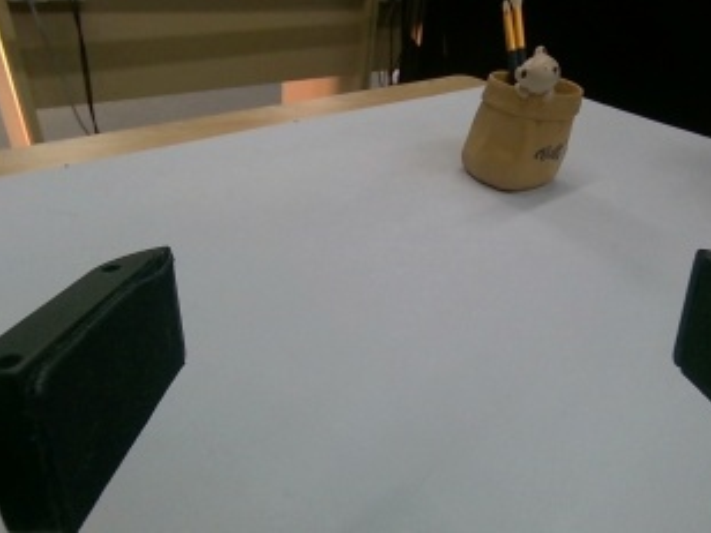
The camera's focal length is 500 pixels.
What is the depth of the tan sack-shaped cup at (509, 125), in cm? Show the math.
Physical size ≈ 7.4 cm
Edges: (477, 115), (566, 145)
Size in the image = √((566 − 477)² + (145 − 115)²) = 94 px
Distance from the camera = focal length × physical size / size in the image = 500 × 7.4 / 94 = 39.4 cm
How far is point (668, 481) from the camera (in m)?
0.194
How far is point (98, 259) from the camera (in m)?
0.267
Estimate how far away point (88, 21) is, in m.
1.299
